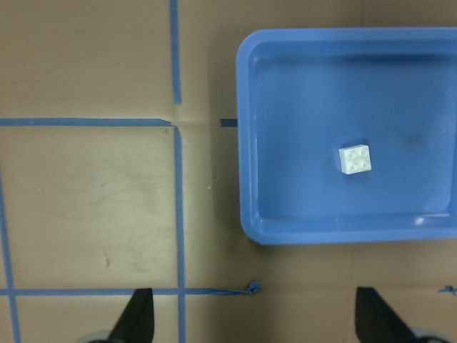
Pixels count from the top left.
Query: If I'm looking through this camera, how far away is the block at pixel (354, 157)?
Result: about 16.8 inches
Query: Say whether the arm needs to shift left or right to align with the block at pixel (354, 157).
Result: right
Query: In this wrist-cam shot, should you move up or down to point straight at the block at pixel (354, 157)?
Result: up
